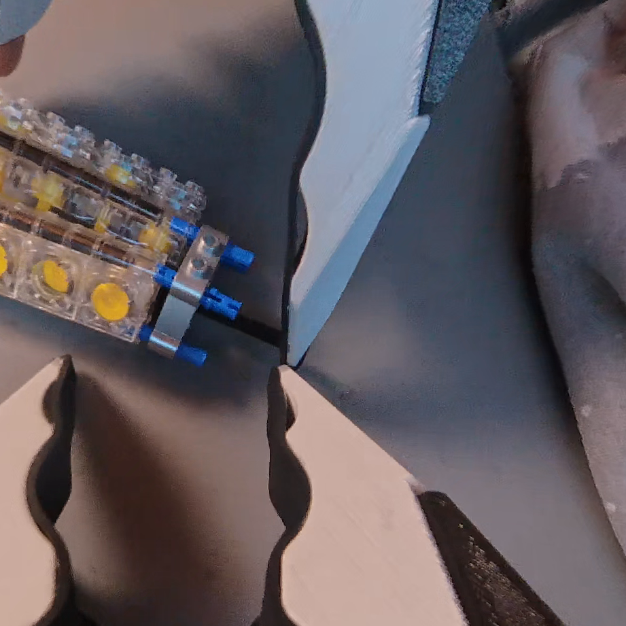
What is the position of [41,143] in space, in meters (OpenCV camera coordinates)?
(-0.072, -0.044, 0.142)

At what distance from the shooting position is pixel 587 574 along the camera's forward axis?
179 millimetres

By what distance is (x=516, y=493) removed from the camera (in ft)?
0.60

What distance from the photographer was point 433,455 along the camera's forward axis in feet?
0.58

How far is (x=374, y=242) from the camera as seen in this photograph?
20.4cm

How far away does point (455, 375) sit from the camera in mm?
193

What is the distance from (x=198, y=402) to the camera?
0.507 feet

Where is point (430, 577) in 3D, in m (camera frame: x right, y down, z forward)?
(0.016, 0.038, 0.078)

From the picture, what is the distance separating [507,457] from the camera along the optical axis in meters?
0.19

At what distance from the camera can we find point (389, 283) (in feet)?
0.65

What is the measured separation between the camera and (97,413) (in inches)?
5.56
